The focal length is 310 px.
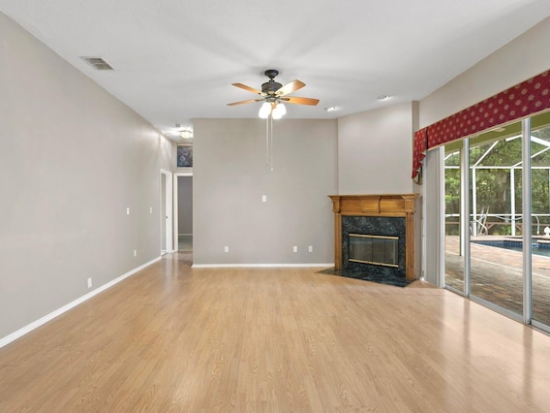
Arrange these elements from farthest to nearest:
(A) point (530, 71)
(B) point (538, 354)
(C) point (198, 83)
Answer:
1. (C) point (198, 83)
2. (A) point (530, 71)
3. (B) point (538, 354)

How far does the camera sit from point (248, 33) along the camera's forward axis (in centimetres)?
315

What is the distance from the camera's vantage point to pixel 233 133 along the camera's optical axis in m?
6.29

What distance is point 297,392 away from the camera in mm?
2048

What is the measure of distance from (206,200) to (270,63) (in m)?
3.22

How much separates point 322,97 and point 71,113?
358 centimetres

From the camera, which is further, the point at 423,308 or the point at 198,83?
the point at 198,83

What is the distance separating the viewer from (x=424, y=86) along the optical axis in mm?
4551

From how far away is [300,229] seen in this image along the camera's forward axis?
20.6ft

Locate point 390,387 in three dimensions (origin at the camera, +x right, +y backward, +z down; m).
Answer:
(0.79, -2.08, 1.23)

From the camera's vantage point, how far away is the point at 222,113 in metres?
5.95

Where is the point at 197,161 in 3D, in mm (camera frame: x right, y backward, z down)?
(-1575, -6266, -912)

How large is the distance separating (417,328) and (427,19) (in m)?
3.02

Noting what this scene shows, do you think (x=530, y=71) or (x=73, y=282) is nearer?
(x=530, y=71)

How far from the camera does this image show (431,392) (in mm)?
2023

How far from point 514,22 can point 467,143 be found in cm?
159

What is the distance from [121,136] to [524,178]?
5.74 metres

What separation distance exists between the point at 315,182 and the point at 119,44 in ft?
13.3

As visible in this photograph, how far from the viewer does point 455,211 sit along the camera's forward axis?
4.51m

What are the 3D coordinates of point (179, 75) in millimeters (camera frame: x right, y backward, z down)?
(-1275, -4147, -1757)

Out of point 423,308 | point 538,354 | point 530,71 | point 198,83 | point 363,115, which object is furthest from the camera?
point 363,115

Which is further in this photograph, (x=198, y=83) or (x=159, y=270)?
(x=159, y=270)

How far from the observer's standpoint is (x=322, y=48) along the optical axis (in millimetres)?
3475
